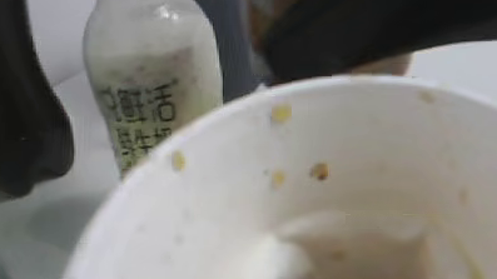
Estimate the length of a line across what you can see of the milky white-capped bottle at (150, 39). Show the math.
True size ≈ 5.4 cm
Endpoints: (84, 61), (208, 20)
Size in the image = √((208 - 84)² + (61 - 20)²) = 131 px
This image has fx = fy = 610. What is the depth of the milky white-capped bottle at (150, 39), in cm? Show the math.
Depth = focal length × true size / size in the image = 610 × 5.4 / 131 = 25.1 cm
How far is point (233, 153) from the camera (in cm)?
9.6
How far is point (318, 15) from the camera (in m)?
0.14
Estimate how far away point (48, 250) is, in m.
0.30
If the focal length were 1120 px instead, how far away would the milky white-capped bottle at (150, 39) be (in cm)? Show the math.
Depth = focal length × true size / size in the image = 1120 × 5.4 / 131 = 46.2 cm
